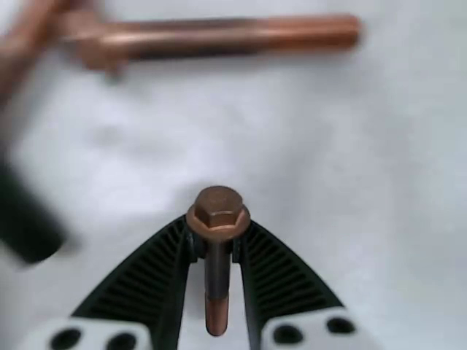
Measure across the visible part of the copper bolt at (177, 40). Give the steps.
Actual span ≈ 8.6 cm
Endpoints: (65, 37), (354, 45)
Span in the image = sqrt((354 - 65)^2 + (45 - 37)^2) = 289 px
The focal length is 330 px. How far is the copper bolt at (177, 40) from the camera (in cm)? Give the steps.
Depth = focal length * actual span / span in the image = 330 * 8.6 / 289 = 9.8 cm
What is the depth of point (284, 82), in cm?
11.0
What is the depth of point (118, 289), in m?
0.091
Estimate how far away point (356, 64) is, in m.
0.109
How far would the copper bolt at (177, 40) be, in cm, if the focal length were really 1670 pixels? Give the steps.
Depth = focal length * actual span / span in the image = 1670 * 8.6 / 289 = 49.7 cm
